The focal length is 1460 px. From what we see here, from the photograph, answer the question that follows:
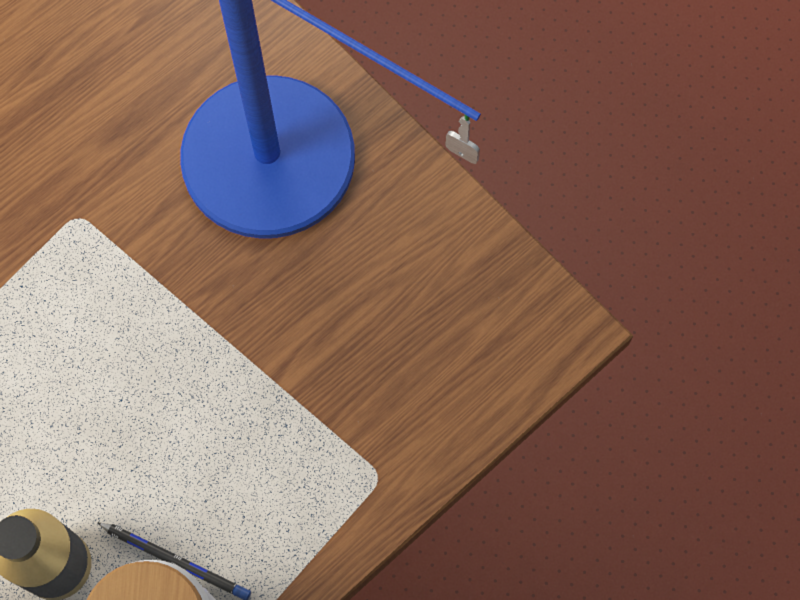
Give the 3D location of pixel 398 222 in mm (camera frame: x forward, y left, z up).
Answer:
(1201, 1, 64)

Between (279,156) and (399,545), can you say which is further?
(279,156)

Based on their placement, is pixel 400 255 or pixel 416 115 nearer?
pixel 400 255

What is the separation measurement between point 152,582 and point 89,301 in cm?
30.2

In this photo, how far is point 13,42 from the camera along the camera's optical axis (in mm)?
1254

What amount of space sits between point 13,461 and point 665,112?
1158 millimetres

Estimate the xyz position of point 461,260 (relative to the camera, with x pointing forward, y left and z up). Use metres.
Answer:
(1.190, -0.050, 0.032)

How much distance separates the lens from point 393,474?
3.720ft

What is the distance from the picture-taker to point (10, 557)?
0.986 metres

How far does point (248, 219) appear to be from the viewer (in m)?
1.187

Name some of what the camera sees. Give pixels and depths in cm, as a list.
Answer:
- bottle (43, 555): 100.9 cm
- pen (177, 560): 110.4 cm

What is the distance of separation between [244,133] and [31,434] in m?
0.299

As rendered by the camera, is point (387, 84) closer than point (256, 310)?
No

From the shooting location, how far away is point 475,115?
904mm

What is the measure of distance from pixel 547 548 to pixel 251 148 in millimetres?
806

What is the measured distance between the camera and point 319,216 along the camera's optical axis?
1190 millimetres

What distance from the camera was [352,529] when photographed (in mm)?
1120

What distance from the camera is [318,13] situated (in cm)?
205.3
